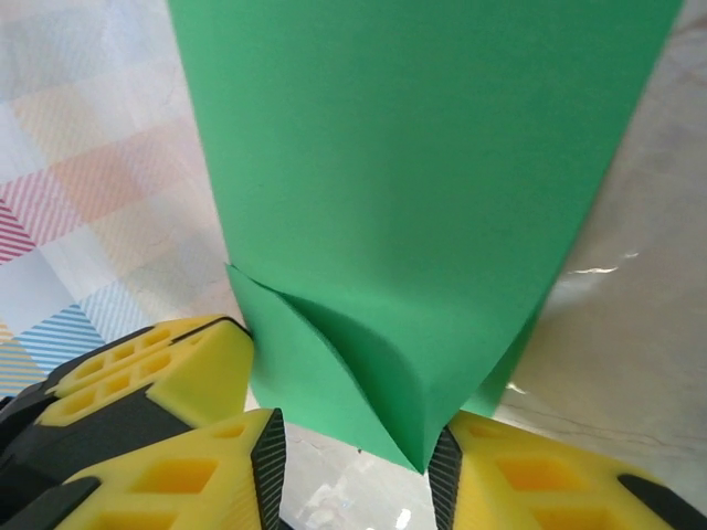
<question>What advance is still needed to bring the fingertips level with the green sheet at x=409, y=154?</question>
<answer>6 millimeters more.</answer>
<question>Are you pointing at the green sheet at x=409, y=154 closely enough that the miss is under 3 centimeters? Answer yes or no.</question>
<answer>no</answer>
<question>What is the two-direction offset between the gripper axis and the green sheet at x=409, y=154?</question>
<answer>It's 9 millimeters to the right and 57 millimeters up in the gripper's frame.</answer>
